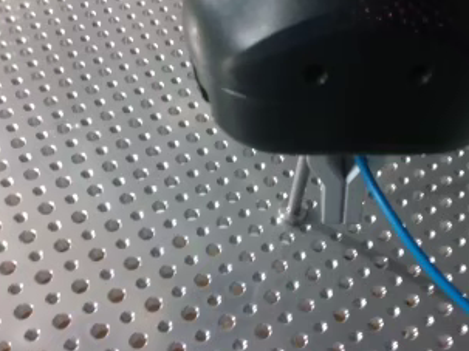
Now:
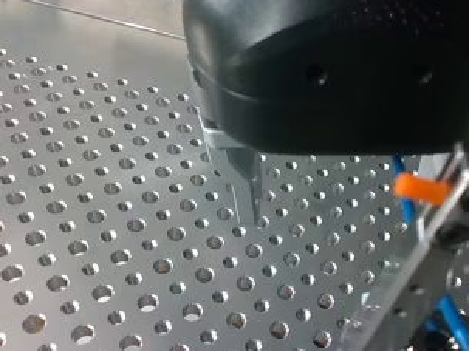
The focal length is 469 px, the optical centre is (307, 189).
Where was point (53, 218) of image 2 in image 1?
[141, 68]
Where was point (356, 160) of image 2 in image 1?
hidden
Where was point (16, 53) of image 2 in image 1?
out of view
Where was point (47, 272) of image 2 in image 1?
[140, 97]
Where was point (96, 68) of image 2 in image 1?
out of view
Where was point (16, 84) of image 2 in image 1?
out of view
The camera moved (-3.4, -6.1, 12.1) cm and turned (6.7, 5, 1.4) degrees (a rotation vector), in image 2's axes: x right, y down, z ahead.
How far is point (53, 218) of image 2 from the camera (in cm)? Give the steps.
Match in image 1: (141, 68)
Lens distortion: small
With the camera's turn undone = (141, 68) rotated by (-6.7, -5, -1.4) degrees = (95, 126)
Disparity in y = 126 - 218 = -92 px
Pixels from centre = 126 - 189 = -63 px
Depth = (focal length * move down - pixels from centre * move ahead) / disparity = (469 * (-6.1) - (-63) * 12.1) / (-92) = (-2860.9 - (-762.3)) / (-92) = -2098.6 / (-92) = 22.8 cm
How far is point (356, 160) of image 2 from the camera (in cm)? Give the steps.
Match in image 1: hidden, so can't triangulate
Depth by eye ≈ 30.9 cm
